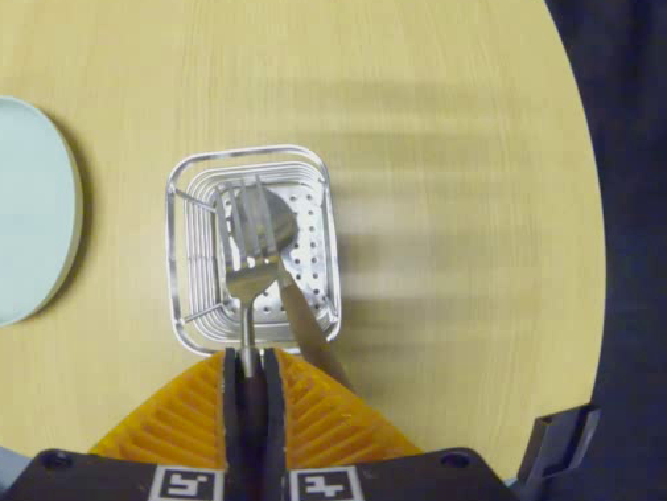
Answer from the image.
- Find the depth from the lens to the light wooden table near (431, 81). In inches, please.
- I'd estimate 11.4 inches.
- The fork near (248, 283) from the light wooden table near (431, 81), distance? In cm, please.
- 22.6 centimetres
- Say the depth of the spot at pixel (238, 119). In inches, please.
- I'd estimate 11.1 inches.
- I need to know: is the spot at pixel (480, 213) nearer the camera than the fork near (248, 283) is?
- no
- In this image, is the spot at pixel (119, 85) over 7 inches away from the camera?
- yes
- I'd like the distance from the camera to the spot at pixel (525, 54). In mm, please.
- Looks like 292 millimetres.
